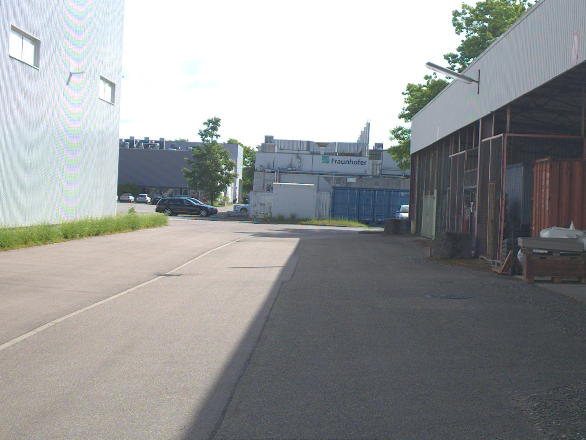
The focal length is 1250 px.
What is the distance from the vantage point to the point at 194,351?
1257cm

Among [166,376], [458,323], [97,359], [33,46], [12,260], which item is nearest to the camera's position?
[166,376]

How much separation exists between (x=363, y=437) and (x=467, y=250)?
86.5 feet

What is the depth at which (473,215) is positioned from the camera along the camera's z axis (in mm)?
40938

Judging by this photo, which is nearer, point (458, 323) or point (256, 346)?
point (256, 346)

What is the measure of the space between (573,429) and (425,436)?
112 cm

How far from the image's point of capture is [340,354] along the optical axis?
12.5 m

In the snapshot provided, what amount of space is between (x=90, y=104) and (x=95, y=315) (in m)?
35.8

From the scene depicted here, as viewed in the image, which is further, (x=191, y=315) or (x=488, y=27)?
(x=488, y=27)

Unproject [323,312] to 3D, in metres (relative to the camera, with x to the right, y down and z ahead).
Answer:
(0.41, 1.25, 17.00)

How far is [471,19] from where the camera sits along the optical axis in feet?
237

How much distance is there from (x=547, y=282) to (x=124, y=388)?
15.6 meters

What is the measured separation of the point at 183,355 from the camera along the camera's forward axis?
1235 centimetres

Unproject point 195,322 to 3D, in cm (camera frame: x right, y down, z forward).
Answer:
(-119, 125, 1538)

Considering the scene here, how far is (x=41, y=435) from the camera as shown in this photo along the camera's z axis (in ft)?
27.1

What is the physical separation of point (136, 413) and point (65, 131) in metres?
38.5

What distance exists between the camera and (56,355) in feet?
39.8

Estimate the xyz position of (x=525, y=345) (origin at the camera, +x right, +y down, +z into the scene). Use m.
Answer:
(2.53, 1.35, 13.65)

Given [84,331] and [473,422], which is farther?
[84,331]

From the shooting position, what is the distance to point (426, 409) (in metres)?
9.37

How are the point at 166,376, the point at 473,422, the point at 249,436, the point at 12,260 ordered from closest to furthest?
the point at 249,436 → the point at 473,422 → the point at 166,376 → the point at 12,260

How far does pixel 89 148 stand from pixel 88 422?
43527 millimetres

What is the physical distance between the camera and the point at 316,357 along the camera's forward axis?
12173 mm
